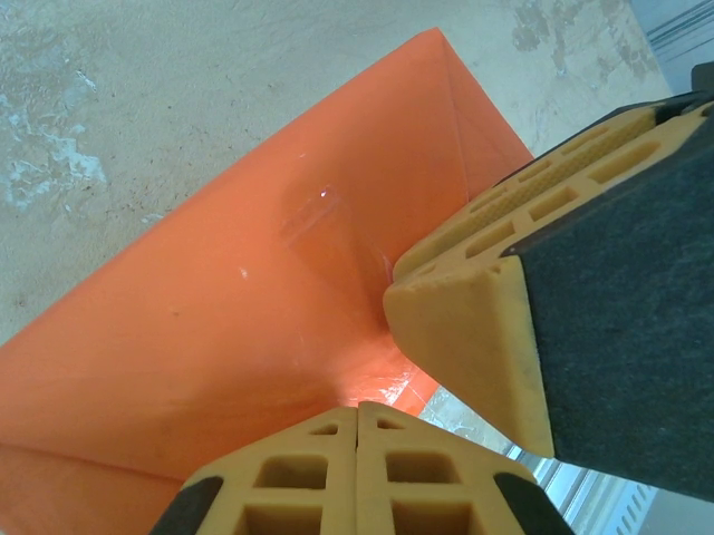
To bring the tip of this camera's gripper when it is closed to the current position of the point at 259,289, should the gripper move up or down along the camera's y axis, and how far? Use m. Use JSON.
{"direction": "up", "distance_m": 0.029}

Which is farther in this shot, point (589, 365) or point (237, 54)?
point (237, 54)

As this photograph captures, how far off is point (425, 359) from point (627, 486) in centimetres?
40.0

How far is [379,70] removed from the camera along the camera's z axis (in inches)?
4.35

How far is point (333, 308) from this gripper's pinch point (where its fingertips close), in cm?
2.5

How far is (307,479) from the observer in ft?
0.239

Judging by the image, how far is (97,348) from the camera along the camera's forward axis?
7.3 centimetres

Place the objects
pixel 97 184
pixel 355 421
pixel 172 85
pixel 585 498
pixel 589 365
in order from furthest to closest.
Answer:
pixel 585 498 → pixel 172 85 → pixel 97 184 → pixel 355 421 → pixel 589 365

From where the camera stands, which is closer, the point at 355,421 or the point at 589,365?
the point at 589,365

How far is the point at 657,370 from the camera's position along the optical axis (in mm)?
58

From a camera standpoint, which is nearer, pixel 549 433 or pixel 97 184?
pixel 549 433

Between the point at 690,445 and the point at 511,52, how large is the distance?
15.27 inches

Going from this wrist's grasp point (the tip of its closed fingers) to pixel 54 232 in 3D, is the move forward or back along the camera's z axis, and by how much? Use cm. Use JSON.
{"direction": "forward", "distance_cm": 10.6}

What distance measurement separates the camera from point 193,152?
9.25 inches

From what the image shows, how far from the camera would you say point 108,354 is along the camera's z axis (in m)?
0.074

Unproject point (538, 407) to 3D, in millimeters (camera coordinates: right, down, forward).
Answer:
(28, 22, 66)

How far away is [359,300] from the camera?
9.8 cm

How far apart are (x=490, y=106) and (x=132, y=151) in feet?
0.591

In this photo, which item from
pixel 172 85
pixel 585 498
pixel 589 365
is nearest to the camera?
pixel 589 365

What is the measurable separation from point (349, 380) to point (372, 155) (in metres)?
0.052

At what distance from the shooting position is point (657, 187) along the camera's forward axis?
52 millimetres

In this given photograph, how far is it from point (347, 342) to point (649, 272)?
5.8 cm

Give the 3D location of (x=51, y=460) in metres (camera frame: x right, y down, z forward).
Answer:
(-0.049, 0.032, 0.071)

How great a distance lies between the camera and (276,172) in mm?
92

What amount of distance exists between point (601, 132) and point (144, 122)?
21.4 cm

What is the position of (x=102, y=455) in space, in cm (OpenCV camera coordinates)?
(-4.2, 3.2, 7.2)

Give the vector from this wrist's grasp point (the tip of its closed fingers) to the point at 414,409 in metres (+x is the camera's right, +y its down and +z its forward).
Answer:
(0.014, 0.000, 0.009)
